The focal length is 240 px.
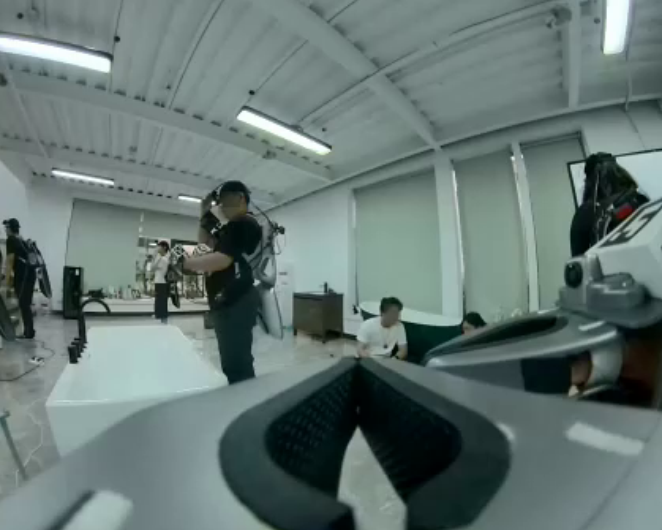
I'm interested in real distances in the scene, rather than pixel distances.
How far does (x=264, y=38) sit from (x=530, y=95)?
2646 millimetres

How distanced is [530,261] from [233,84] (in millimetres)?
3640

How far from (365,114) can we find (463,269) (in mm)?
2217

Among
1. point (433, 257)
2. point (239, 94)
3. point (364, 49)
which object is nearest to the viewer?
point (364, 49)

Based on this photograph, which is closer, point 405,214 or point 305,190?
point 405,214

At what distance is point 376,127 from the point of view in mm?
2649

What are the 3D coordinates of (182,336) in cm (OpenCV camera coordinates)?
(-109.7, 53.2, 161.8)

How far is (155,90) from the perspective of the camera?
1.853 meters

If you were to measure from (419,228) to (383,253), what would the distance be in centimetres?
69.2

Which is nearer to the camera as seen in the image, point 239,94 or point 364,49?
point 364,49

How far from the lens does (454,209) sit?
104.98 inches

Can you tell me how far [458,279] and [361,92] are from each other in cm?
238.7

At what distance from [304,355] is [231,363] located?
72.87 inches

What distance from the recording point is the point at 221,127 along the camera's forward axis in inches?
102.22

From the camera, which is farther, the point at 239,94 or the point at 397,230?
the point at 397,230

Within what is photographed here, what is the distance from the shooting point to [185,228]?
4.962 m

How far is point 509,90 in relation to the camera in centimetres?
166.0

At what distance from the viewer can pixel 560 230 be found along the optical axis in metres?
1.901

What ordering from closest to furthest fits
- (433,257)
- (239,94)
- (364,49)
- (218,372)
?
(218,372)
(364,49)
(239,94)
(433,257)

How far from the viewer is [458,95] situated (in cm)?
190.9

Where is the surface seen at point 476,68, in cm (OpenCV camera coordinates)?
(128.4, -177.7, 150.9)

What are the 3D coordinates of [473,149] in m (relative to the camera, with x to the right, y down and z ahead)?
(1.758, -1.436, 2.452)

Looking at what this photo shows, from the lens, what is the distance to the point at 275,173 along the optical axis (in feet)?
13.132
